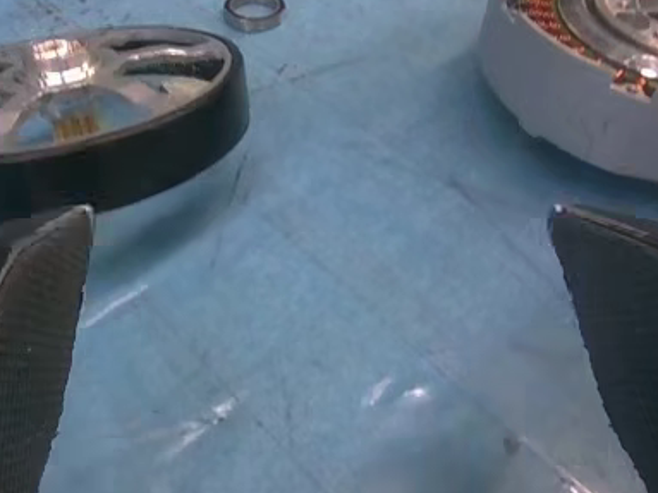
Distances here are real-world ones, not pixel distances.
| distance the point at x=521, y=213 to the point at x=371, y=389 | 6.1 cm. |
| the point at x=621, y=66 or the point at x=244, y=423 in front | The point at x=244, y=423. |
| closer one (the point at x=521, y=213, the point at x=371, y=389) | The point at x=371, y=389. |
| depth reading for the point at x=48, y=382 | 8.4 cm. |
